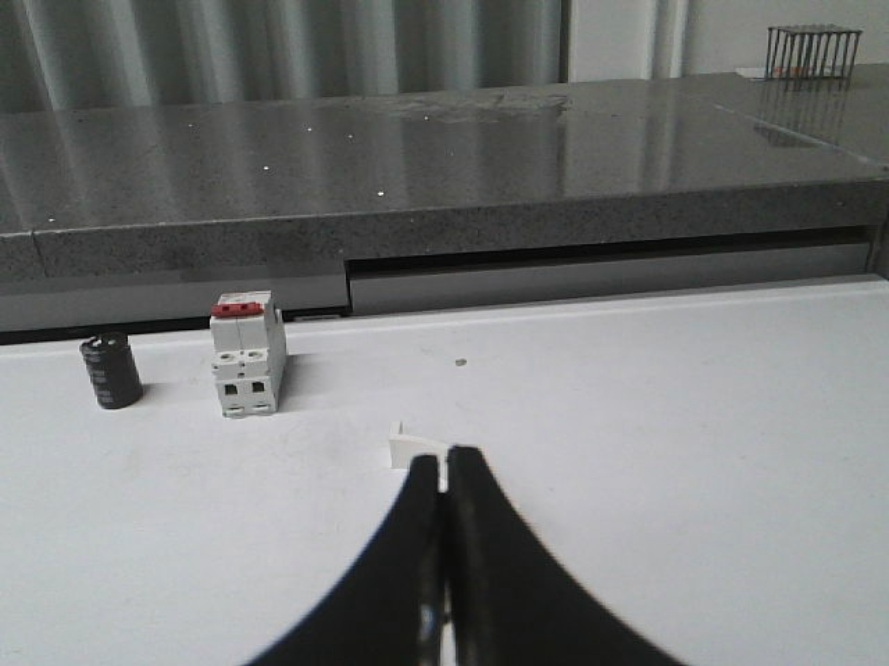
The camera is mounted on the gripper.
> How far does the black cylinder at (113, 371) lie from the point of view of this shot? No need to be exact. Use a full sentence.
The black cylinder at (113, 371) is at a depth of 18 in.
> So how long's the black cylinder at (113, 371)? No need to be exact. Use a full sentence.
At full length, the black cylinder at (113, 371) measures close to 2 in.
